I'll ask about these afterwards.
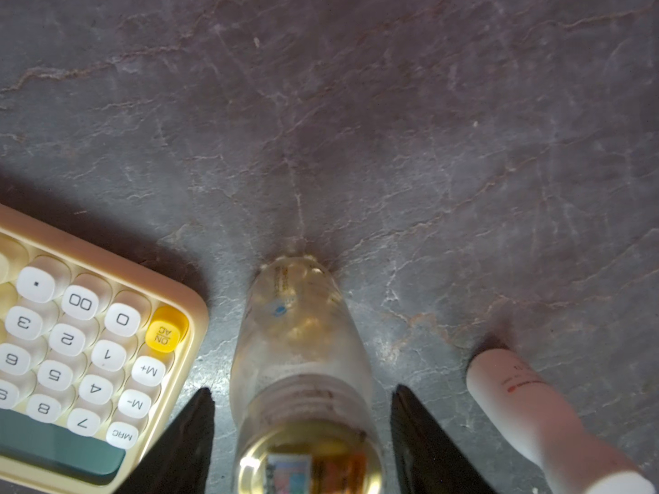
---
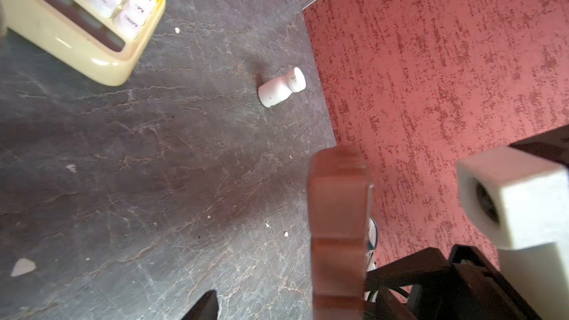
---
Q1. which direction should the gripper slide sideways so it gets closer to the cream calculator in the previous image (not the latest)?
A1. left

